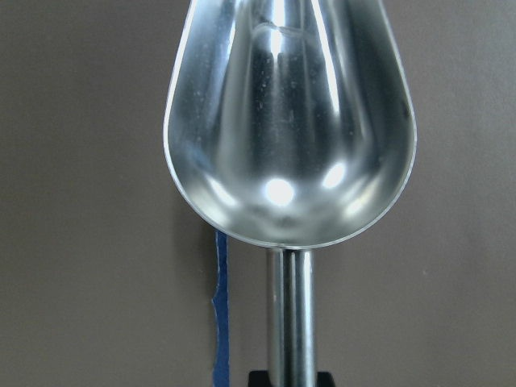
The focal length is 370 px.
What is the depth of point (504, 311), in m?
0.23
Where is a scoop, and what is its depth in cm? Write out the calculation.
Pixel: (291, 122)
Opposite edges: (181, 193), (400, 193)
Span in the image = 400 - 181 = 219 px
Actual span ≈ 7.8 cm
Depth = focal length × actual span / span in the image = 370 × 7.8 / 219 = 13.2 cm
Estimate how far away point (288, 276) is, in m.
0.11
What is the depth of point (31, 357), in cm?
21.9
